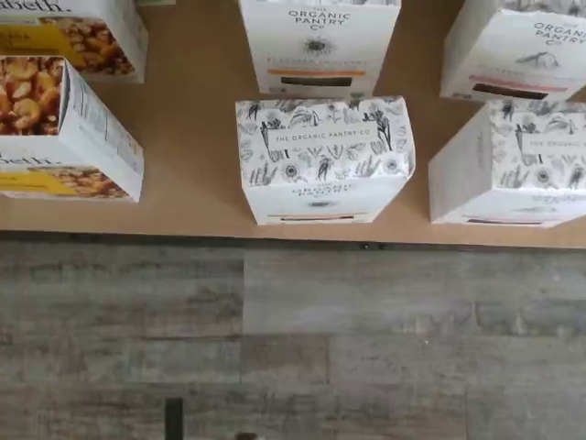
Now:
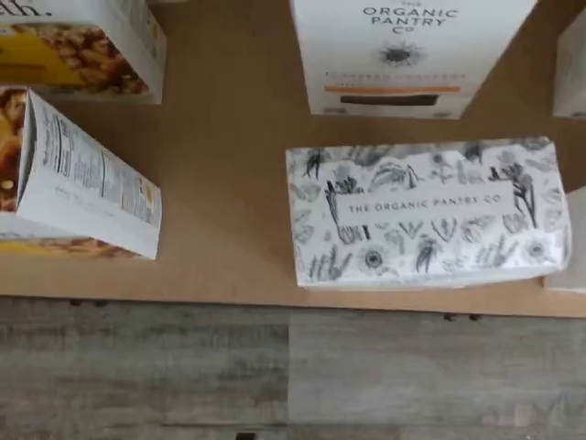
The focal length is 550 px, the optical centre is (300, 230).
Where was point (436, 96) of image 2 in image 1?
[349, 79]
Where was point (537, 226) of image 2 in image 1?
[391, 150]
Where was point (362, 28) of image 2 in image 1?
[289, 25]
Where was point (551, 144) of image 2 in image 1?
[401, 98]
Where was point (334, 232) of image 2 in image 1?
[266, 154]
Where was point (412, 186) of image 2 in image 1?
[315, 124]
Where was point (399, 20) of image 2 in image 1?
[314, 20]
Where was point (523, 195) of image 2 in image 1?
[383, 130]
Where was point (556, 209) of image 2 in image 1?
[403, 138]
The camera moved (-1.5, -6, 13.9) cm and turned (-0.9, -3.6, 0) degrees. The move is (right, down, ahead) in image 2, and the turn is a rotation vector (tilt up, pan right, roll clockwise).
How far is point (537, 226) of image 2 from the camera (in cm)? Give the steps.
In image 1: (391, 150)
Lens distortion: small
With the camera's turn undone = (391, 150) rotated by (0.9, 3.6, 0) degrees = (427, 140)
Shift in x = 427 - 537 = -110 px
Pixels from centre = 427 - 300 = 127 px
Depth = (focal length * move right - pixels from centre * move ahead) / shift = (550 * (-1.5) - 127 * 13.9) / (-110) = (-825 - 1765.3) / (-110) = -2590.3 / (-110) = 23.5 cm
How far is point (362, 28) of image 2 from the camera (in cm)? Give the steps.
In image 1: (289, 25)
Lens distortion: small
With the camera's turn undone = (289, 25) rotated by (0.9, 3.6, 0) degrees = (324, 15)
Shift in x = 324 - 362 = -38 px
Pixels from centre = 324 - 300 = 24 px
Depth = (focal length * move right - pixels from centre * move ahead) / shift = (550 * (-1.5) - 24 * 13.9) / (-38) = (-825 - 333.6) / (-38) = -1158.6 / (-38) = 30.5 cm
